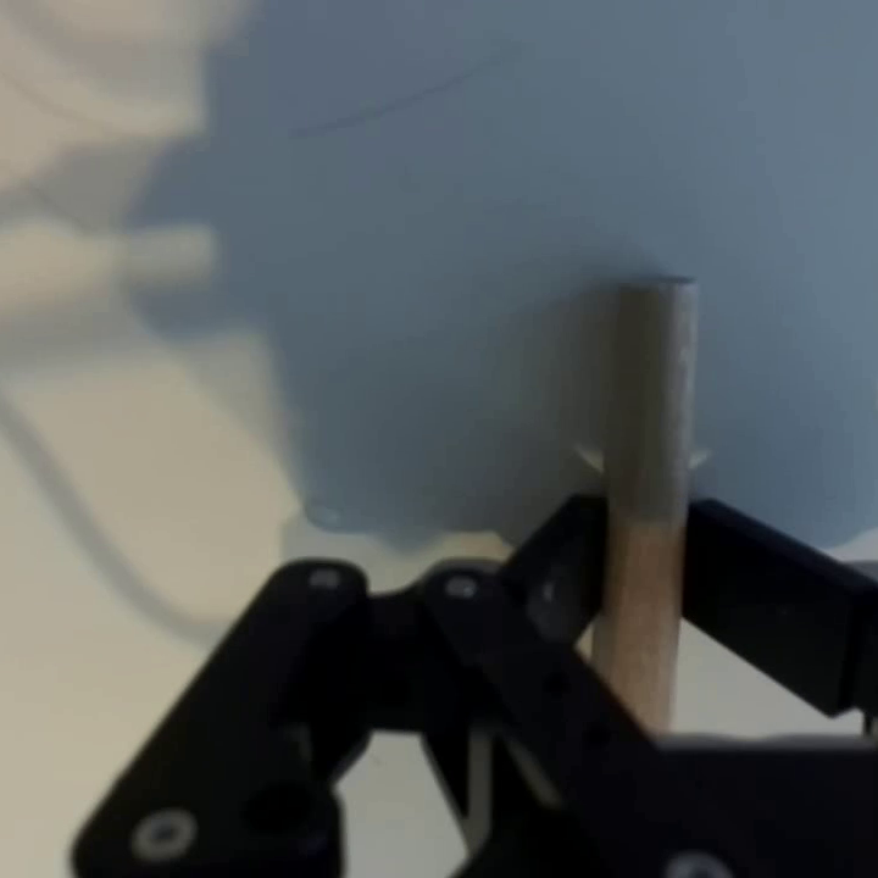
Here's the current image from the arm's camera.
- Determine the physical width of the spatula at (649, 439). Use a full sentence.
- From the image, the width of the spatula at (649, 439) is estimated at 13 millimetres.
- In this picture, how far from the camera is the spatula at (649, 439)? Use a full sentence.
- The spatula at (649, 439) lies at roughly 144 millimetres from the camera.
